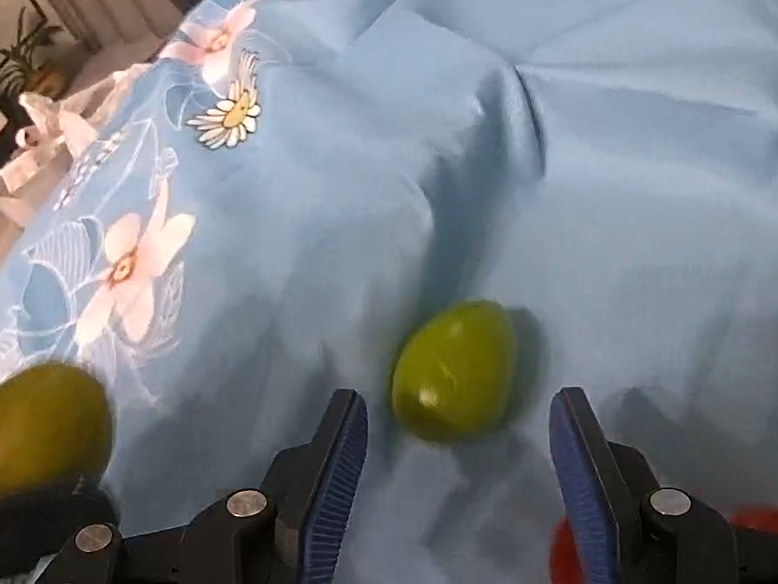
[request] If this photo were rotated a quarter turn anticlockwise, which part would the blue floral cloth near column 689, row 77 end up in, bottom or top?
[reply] top
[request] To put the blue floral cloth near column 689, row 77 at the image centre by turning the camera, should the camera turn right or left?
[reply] right
